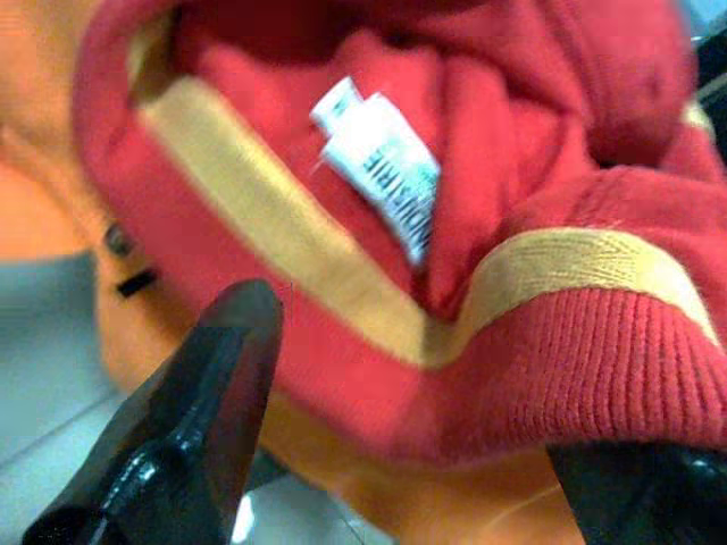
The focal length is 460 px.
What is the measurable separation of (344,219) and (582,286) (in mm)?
62

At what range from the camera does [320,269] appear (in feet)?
0.38

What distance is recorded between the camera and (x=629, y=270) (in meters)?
0.07

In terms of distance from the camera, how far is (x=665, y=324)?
0.06 metres

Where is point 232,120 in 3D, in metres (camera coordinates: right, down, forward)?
(-0.032, -0.036, 0.114)

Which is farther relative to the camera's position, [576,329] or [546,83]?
[546,83]

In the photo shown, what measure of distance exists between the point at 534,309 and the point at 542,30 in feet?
0.27

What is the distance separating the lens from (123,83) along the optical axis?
0.377 ft

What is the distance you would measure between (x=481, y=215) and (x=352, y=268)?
0.03 metres

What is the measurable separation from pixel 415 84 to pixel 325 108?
0.03 metres

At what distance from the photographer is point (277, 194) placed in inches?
4.47

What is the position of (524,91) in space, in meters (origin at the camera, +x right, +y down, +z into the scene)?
(0.044, -0.047, 0.122)

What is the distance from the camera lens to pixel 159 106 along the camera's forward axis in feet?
0.38

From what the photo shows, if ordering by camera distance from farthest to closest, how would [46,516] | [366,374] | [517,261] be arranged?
[366,374]
[517,261]
[46,516]

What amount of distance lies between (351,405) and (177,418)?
2.03 inches

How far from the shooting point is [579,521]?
67 mm

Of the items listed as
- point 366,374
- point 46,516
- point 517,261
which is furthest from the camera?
point 366,374

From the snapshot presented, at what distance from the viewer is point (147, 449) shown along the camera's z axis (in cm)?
5.7

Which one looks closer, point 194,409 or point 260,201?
point 194,409

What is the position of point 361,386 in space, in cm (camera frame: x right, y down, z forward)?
(0.0, 2.8, 10.8)

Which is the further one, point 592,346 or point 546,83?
point 546,83

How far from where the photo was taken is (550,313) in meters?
0.07
